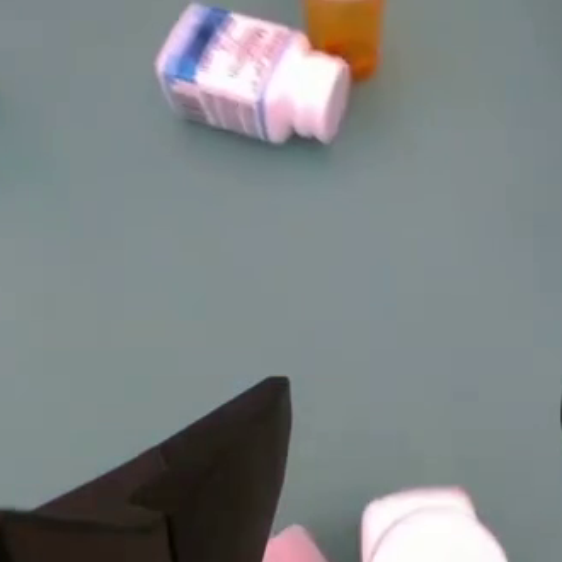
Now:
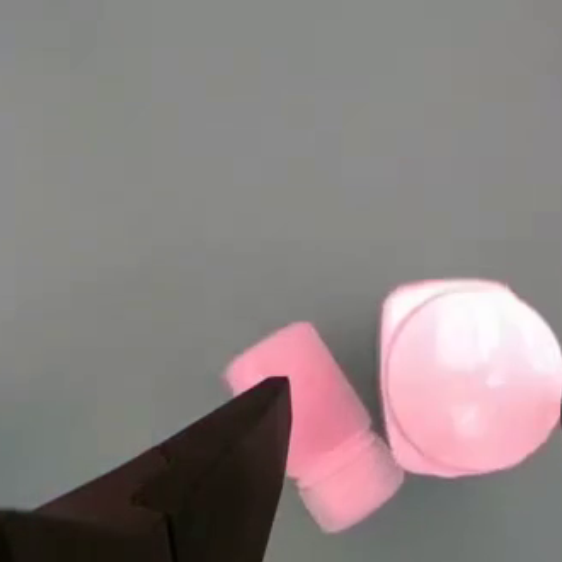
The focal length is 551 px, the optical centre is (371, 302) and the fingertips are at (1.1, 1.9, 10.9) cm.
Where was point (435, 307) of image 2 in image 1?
[405, 530]
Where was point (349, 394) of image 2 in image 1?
out of view
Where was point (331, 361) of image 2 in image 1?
out of view
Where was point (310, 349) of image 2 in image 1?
[305, 556]
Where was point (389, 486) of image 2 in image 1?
out of view
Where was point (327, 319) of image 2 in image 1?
[319, 522]
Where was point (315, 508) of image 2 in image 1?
out of view
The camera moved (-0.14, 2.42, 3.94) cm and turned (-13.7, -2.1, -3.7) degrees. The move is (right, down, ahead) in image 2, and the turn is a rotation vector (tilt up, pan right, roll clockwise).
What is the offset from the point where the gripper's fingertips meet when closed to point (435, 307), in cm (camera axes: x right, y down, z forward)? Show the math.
Same point in image 1: (405, 530)
Lens distortion: small
Corrected for the turn = (405, 530) rotated by (13.7, 2.1, 3.7) degrees = (413, 390)
Parallax in y = 390 - 307 = 83 px
Pixels from centre = 390 - 302 = 88 px
Depth = (focal length * move down - pixels from centre * move ahead) / parallax = (551 * 2.42 - 88 * 3.94) / 83 = (1333.42 - 346.72) / 83 = 986.7 / 83 = 11.9 cm
Right of the camera = (x - centre x) * depth / focal length = (435 - 371) * 11.9 / 551 = 1.4 cm
Down from the camera = (y - centre y) * depth / focal length = (307 - 302) * 11.9 / 551 = 0.1 cm
From the fingertips = (right, down, depth) - fingertips = (1.4, 0.1, 11.9) - (1.1, 1.9, 10.9) = (0.3, -1.8, 1.0) cm
Between the fingers? maybe
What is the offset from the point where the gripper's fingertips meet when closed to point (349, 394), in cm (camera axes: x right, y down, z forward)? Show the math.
Same point in image 1: out of view, so can't triangulate
Depth ~ 18.0 cm
Right of the camera = (x - centre x) * depth / focal length = (349 - 371) * 18.0 / 551 = -0.7 cm
Down from the camera = (y - centre y) * depth / focal length = (394 - 302) * 18.0 / 551 = 3.0 cm
From the fingertips = (right, down, depth) - fingertips = (-0.7, 3.0, 18.0) - (1.1, 1.9, 10.9) = (-1.8, 1.1, 7.1) cm
Between the fingers? no
